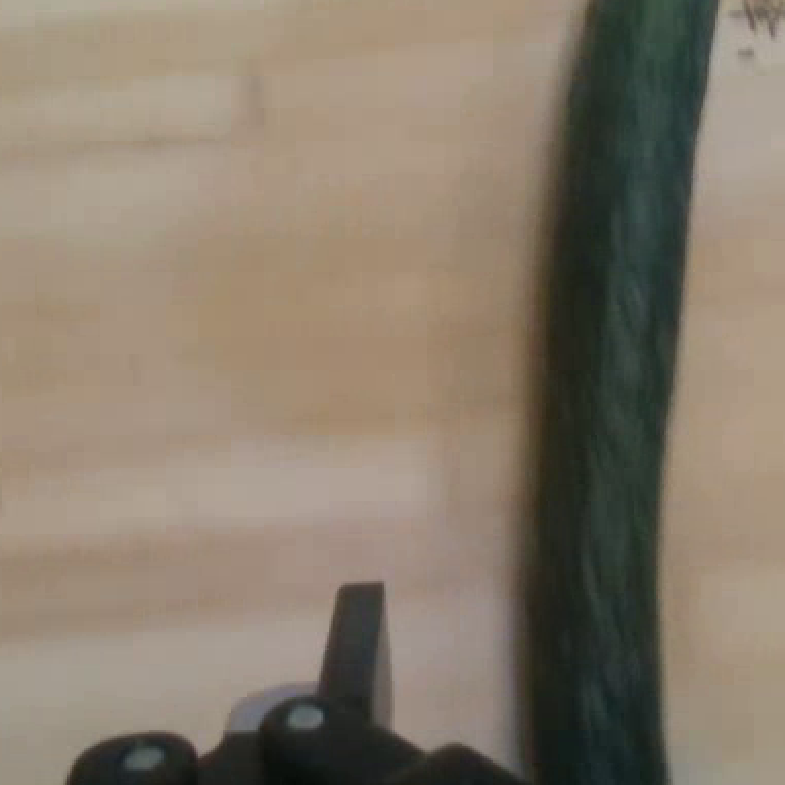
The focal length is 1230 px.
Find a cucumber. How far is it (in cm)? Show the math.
Pixel: (647, 39)
Endpoints: (542, 357), (672, 366)
Size in pixels = √((672 − 542)² + (366 − 357)²) = 130 px
Actual size ≈ 3.7 cm
Depth = focal length × actual size / size in pixels = 1230 × 3.7 / 130 = 35.0 cm
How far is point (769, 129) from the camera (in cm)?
37.2
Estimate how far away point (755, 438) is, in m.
0.346
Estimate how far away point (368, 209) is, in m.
0.375
